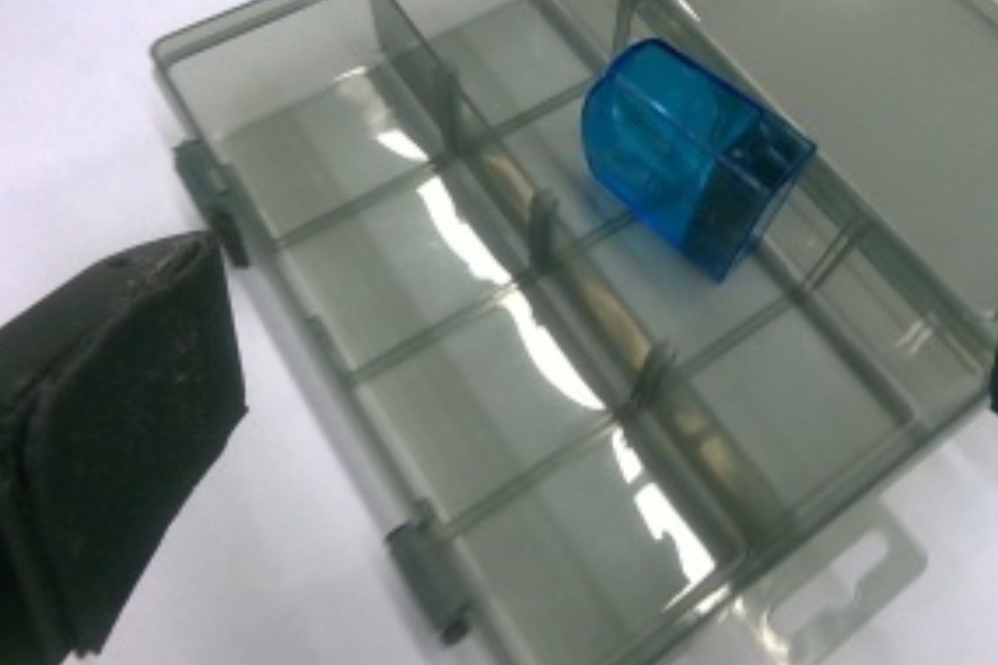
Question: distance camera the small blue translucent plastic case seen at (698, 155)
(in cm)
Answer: 19.0 centimeters, roughly.

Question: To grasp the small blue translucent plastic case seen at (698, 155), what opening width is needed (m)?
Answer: 0.057 meters wide.

